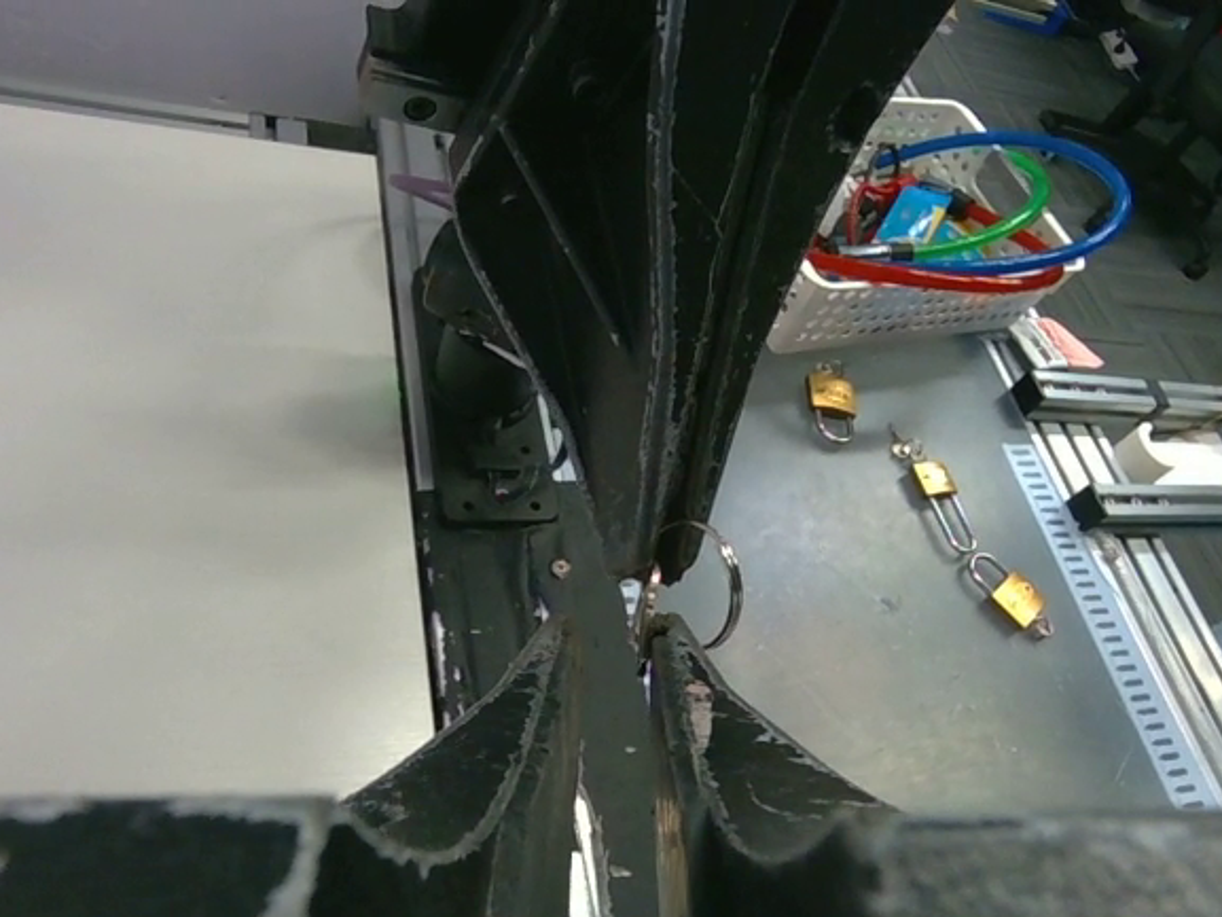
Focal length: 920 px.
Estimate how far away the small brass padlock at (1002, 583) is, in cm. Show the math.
True size ≈ 7.5 cm
Edge pixels: (974, 555), (1052, 633)
Apparent size = √((1052 − 974)² + (633 − 555)²) = 110 px
Depth = focal length × true size / apparent size = 920 × 7.5 / 110 = 62.7 cm
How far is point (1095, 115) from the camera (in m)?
3.141
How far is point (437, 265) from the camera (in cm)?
45.7
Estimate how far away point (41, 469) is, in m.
0.464
